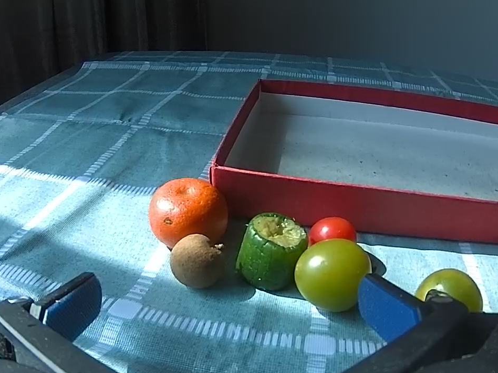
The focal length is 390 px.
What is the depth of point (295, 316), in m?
0.17
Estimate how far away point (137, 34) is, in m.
1.00
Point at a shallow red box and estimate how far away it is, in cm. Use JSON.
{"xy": [402, 163], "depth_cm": 30.1}
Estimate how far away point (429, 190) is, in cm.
26.8
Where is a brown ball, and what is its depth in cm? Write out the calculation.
Position in the image: (195, 260)
Opposite edges: (169, 261), (223, 261)
Span in pixels = 223 - 169 = 54 px
Real span ≈ 2.6 cm
Distance = focal length * real span / span in pixels = 390 * 2.6 / 54 = 18.8 cm
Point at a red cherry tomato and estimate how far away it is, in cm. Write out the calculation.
Position in the image: (329, 227)
Opposite edges: (308, 232), (354, 228)
Span in pixels = sqrt((354 - 308)^2 + (232 - 228)^2) = 46 px
Real span ≈ 2.4 cm
Distance = focal length * real span / span in pixels = 390 * 2.4 / 46 = 20.3 cm
